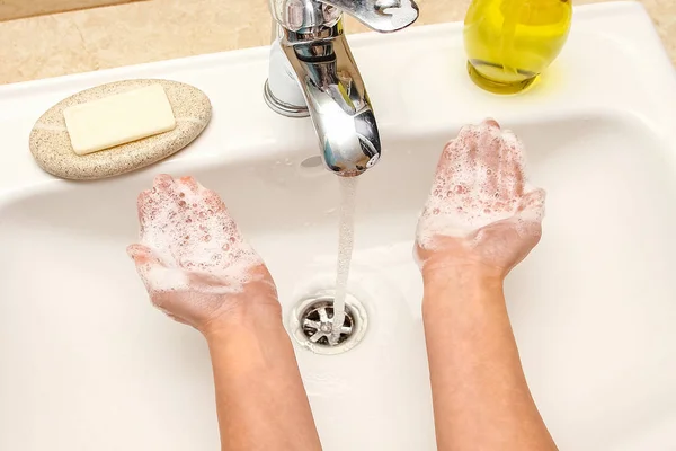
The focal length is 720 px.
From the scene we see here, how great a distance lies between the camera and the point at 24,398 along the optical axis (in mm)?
495

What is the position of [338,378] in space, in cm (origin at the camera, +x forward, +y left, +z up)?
(57, 0, -12)

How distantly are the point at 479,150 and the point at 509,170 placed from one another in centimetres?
3

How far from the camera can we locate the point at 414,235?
63cm

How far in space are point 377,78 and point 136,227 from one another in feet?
0.75

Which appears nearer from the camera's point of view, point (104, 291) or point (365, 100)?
point (365, 100)

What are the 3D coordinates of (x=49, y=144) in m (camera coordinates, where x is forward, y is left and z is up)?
(0.53, 0.21, 0.06)

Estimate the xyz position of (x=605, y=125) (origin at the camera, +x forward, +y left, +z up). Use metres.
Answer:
(0.58, -0.21, 0.08)

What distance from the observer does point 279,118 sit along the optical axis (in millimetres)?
562

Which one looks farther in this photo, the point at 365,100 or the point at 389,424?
the point at 389,424

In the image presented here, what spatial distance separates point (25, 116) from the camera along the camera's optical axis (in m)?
0.56

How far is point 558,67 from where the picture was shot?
1.95 ft

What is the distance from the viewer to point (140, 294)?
1.89 feet

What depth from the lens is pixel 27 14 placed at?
61 cm

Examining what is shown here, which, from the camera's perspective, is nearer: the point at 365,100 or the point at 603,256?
the point at 365,100

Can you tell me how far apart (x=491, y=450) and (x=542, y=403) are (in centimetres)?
9

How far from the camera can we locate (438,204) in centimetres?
56

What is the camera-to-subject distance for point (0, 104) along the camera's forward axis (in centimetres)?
57

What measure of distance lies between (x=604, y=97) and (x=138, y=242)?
0.38m

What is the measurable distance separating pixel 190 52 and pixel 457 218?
0.26 m

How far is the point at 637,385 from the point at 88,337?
1.32 feet
